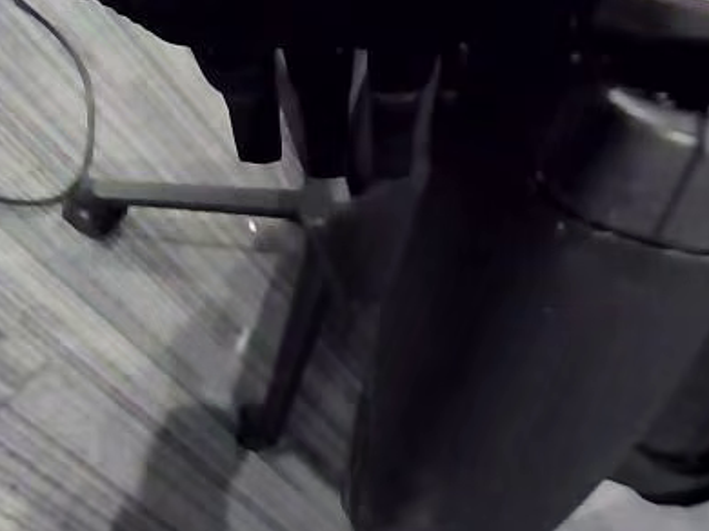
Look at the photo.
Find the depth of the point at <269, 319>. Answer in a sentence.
It's 0.779 m away.
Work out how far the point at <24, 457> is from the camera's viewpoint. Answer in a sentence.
It's roughly 0.588 m from the lens.
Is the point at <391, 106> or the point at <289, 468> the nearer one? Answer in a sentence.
That would be the point at <391, 106>.
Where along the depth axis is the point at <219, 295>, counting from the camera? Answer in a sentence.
It's 0.730 m away.
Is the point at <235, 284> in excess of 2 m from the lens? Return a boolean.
False
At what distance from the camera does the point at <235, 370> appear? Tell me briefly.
0.740 m from the camera.
